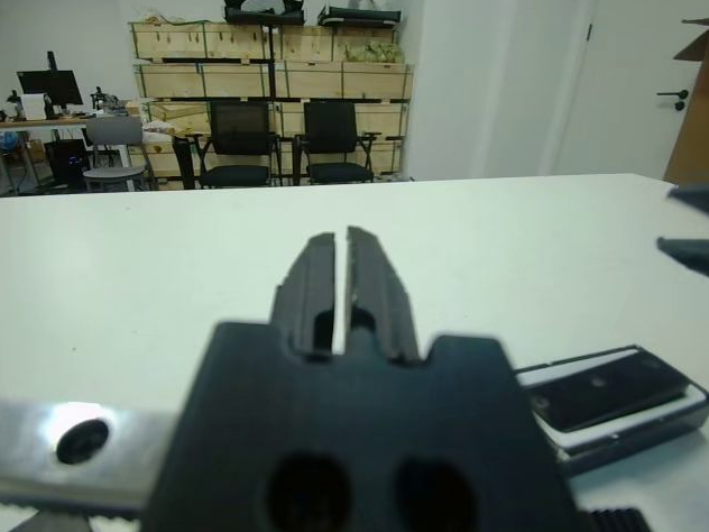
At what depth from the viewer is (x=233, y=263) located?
1.104ft

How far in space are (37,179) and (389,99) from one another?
340.8 centimetres

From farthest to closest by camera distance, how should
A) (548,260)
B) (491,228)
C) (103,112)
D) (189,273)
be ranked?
(103,112) → (491,228) → (548,260) → (189,273)

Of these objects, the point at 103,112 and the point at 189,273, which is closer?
the point at 189,273

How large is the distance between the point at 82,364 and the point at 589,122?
326.3 cm

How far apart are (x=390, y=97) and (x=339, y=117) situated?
46.5 centimetres

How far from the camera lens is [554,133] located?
9.040ft

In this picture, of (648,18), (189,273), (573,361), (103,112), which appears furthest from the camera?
(103,112)

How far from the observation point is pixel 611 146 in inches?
95.15

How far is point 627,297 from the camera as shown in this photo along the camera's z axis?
0.302 metres

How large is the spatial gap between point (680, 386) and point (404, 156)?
2.712m

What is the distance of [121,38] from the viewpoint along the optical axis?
2749 mm

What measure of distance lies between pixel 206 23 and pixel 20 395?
3.008 meters

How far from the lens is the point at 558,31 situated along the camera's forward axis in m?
2.466

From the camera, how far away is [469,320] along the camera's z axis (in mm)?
262

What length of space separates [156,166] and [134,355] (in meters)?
2.712

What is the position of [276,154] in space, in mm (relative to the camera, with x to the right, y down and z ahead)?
(-596, -853, 2502)

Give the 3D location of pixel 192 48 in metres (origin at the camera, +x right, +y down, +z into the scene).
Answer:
(-1.211, -1.625, 2.407)

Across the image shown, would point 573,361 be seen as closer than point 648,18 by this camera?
Yes

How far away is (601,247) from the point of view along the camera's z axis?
0.405 m

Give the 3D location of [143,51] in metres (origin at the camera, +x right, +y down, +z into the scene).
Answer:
(-1.577, -1.606, 2.370)

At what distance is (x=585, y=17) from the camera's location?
2453 millimetres
